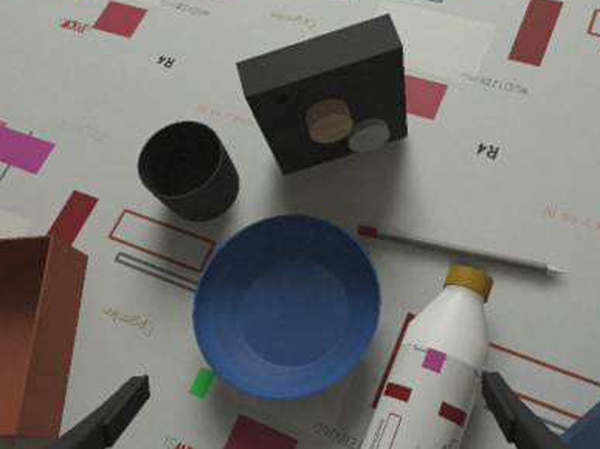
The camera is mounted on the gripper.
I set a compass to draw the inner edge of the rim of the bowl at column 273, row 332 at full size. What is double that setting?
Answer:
5 inches
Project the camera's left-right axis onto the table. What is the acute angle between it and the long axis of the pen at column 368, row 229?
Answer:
18 deg
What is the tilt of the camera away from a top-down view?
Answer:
27 deg
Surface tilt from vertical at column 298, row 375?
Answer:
55 deg
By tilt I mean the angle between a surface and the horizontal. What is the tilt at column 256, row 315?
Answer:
0 deg
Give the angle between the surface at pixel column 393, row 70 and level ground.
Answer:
90 deg
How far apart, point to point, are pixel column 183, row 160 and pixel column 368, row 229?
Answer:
7 inches
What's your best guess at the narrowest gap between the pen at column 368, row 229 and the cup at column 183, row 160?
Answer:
4 inches
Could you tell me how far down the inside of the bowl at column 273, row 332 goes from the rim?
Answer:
1 inch
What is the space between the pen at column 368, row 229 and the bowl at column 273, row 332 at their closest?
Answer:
1 inch
